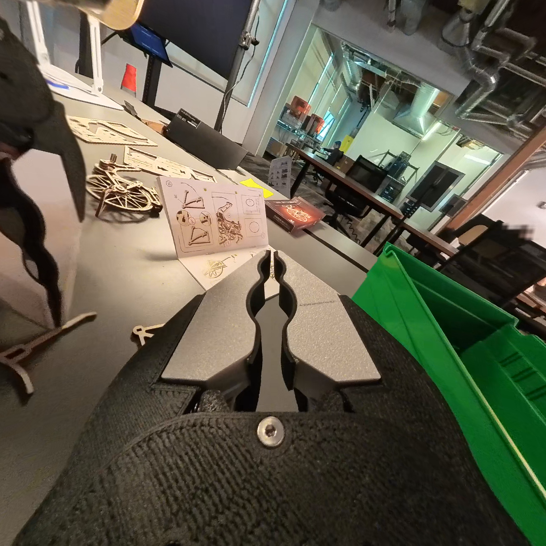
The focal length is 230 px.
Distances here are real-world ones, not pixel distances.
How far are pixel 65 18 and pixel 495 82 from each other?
518.5 centimetres

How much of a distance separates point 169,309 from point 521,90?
6.040m

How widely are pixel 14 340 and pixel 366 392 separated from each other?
0.598 ft

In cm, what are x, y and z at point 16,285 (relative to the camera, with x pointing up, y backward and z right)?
(-0.7, -11.7, -13.1)

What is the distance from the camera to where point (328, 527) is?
1.51 inches

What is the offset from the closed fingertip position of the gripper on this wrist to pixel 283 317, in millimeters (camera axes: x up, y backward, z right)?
(-62, -98, 11)

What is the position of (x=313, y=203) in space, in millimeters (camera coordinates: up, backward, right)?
(1288, -4227, 743)

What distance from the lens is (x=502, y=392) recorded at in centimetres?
27.5

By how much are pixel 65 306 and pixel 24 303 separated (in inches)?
0.81

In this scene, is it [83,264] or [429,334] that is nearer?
[429,334]

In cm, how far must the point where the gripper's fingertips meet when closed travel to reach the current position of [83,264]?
15.7

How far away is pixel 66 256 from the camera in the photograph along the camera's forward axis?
5.37 inches

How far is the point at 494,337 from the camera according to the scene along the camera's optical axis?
0.319 m

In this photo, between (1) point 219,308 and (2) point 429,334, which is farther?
(2) point 429,334

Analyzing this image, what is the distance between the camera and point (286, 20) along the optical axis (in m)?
4.152

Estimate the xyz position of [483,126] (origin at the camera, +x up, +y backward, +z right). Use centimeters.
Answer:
(278.1, -436.3, 401.6)

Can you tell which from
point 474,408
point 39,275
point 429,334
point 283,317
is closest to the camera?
point 474,408

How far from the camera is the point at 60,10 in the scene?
1.887m

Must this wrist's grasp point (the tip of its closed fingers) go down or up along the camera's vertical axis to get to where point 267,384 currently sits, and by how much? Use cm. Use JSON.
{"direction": "down", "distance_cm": 10.1}

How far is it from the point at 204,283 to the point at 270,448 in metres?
0.200

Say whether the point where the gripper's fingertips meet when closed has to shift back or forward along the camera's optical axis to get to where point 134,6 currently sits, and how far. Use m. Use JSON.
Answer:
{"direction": "forward", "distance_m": 0.276}

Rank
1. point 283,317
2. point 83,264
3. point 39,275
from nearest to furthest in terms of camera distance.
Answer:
point 39,275 → point 83,264 → point 283,317

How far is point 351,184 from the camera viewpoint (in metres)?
2.081

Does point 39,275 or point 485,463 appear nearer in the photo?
point 485,463

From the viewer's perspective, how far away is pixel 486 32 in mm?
2835

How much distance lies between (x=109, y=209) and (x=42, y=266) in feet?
0.495

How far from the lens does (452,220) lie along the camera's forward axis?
4144 mm
